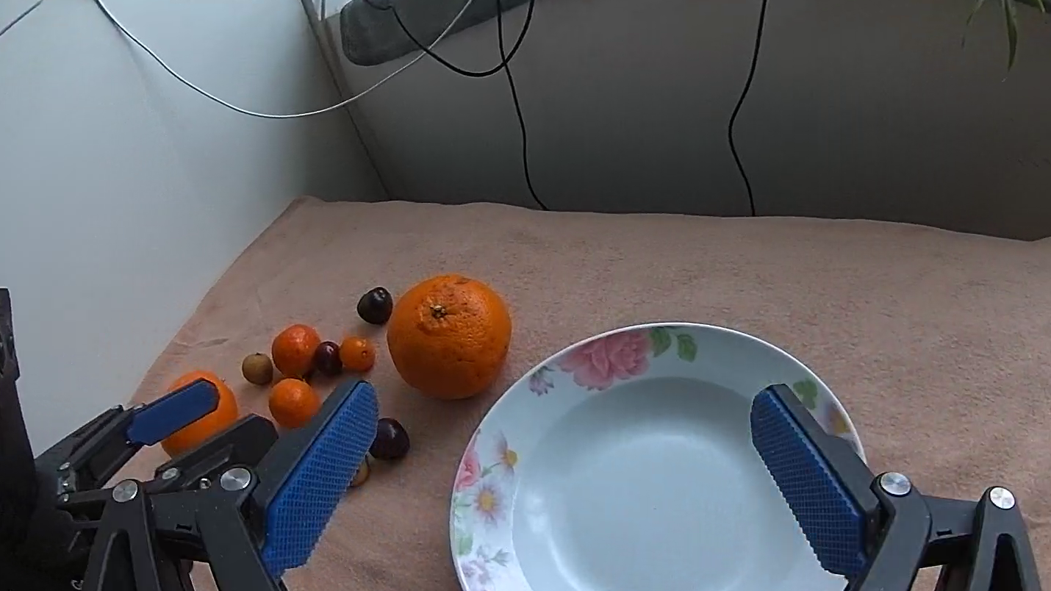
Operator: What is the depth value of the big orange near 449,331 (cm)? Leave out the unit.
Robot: 23
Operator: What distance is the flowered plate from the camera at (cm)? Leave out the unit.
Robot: 17
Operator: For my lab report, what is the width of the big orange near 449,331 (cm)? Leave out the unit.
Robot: 7
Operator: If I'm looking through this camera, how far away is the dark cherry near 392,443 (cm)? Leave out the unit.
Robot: 23
